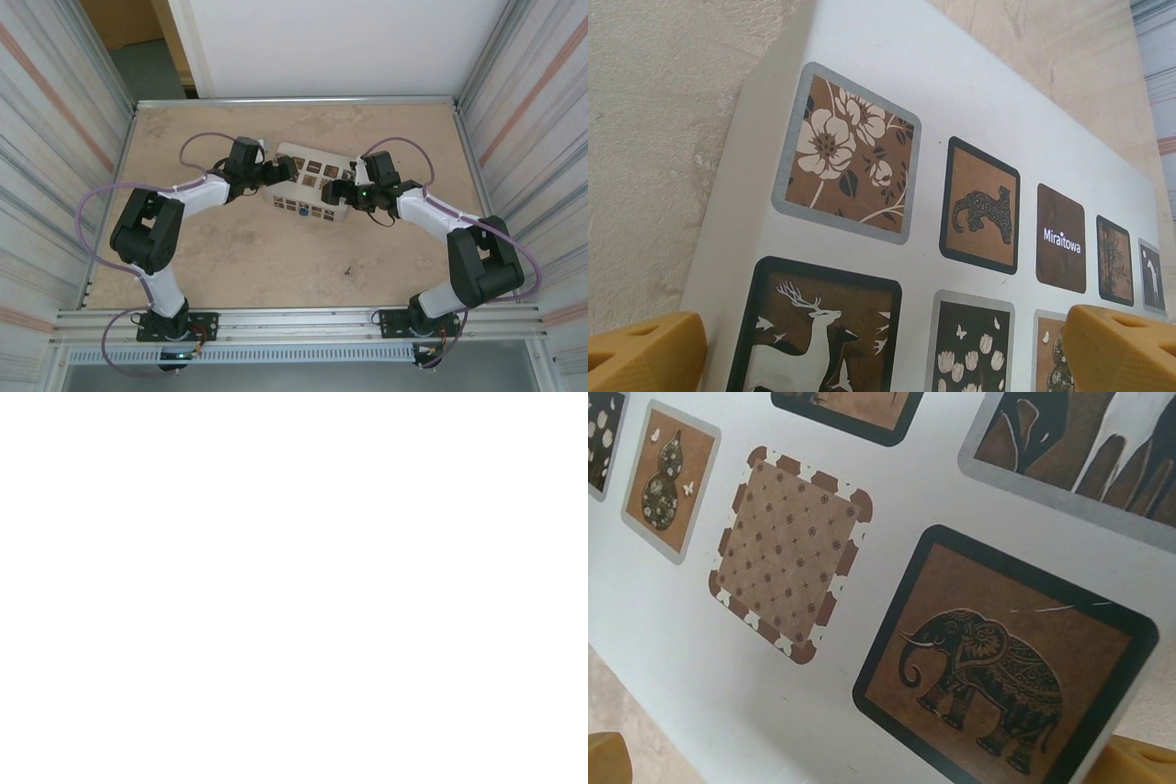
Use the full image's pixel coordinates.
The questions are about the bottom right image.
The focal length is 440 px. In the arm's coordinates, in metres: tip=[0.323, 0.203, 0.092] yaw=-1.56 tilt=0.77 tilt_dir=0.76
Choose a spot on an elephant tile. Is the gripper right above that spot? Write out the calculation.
Elephant tile: pixel (996, 678)
Going straight down, the gripper lands at: (850, 754)
Error right in the image: about 0.032 m
Error up in the image: about 0.019 m
Image right, in the arm's axes = (cos(yaw), sin(yaw)) = (cos(-1.56), sin(-1.56)) = (0.011, -1.000)
Image up, in the arm's axes = (-sin(yaw), cos(yaw)) = (1.000, 0.011)
Move = error right * image right + error up * image up = 0.032 * (0.011, -1.000) + 0.019 * (1.000, 0.011) = (0.019, -0.032) m
Goal = tip + move = (0.323, 0.203) + (0.019, -0.032) = (0.342, 0.171) m
Length of the move = sqrt(0.019^2 + (-0.032)^2) = 0.037 m
Lined up (within 0.02 m)? 0.037 >= 0.02, so no
